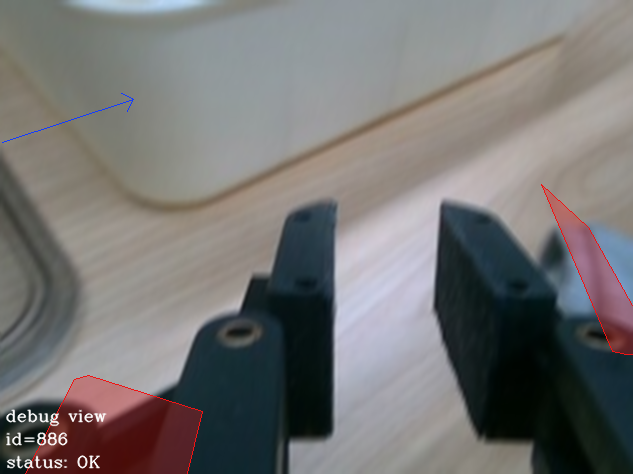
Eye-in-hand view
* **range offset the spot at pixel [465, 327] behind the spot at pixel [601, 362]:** 1 inch
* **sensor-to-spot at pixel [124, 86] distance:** 6 inches
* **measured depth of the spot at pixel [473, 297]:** 3 inches
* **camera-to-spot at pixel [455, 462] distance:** 5 inches
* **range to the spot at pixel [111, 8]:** 6 inches
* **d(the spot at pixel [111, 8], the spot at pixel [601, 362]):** 5 inches
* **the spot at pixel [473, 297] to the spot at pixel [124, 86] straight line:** 5 inches
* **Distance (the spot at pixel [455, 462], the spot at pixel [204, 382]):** 4 inches
